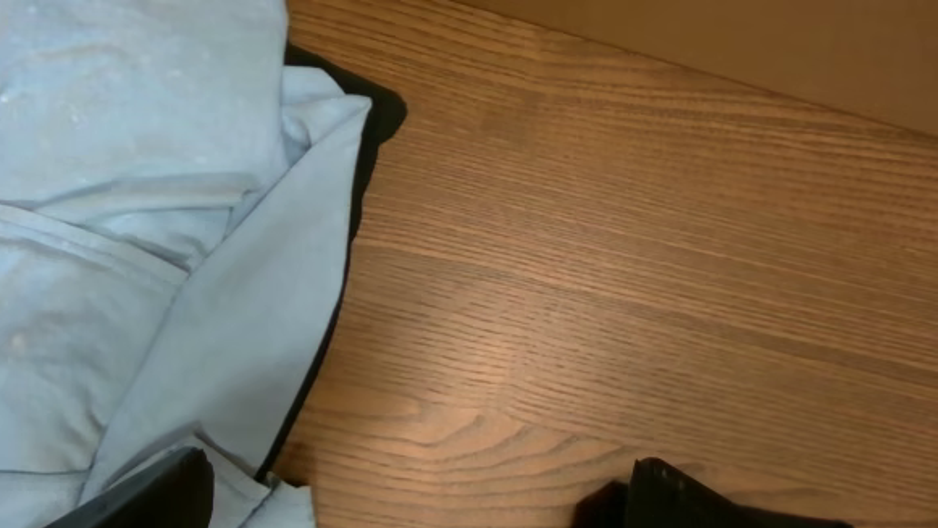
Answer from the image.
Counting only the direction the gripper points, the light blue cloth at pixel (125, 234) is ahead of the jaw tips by 20 centimeters.
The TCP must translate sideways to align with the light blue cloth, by 16 centimeters left.
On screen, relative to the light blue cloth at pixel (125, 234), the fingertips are lower.
